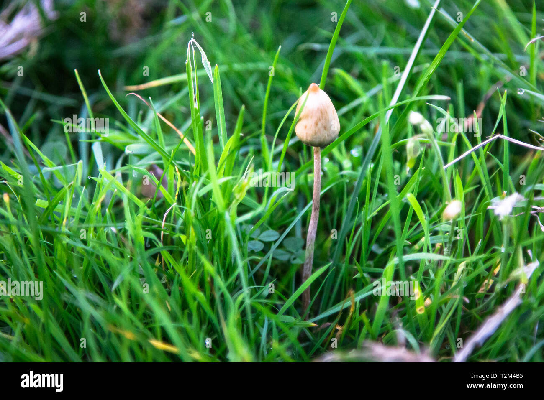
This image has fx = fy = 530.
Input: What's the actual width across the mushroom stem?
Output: 2 millimetres
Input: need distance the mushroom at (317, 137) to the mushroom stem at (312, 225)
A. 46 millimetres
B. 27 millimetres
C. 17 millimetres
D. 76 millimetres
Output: B
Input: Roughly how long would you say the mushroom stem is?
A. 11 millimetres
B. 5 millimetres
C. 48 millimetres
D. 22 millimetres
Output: C
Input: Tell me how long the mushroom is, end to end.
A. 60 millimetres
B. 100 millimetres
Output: A
